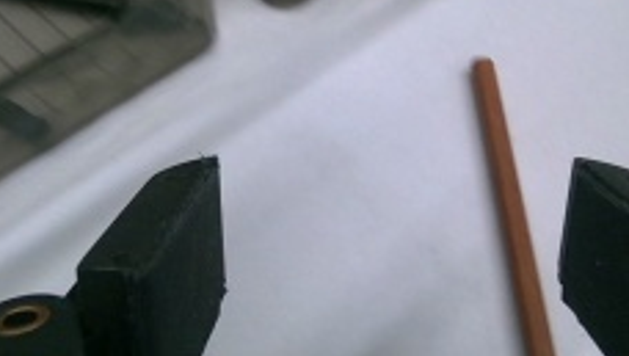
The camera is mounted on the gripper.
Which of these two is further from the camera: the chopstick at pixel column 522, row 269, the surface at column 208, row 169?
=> The chopstick at pixel column 522, row 269
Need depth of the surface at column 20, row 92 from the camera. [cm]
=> Approx. 15.8 cm
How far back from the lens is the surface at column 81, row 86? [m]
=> Approx. 0.172 m
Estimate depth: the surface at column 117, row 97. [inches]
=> Approx. 7.3 in
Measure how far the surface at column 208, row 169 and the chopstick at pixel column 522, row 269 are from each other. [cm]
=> Approx. 10.4 cm
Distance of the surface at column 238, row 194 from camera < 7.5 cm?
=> No
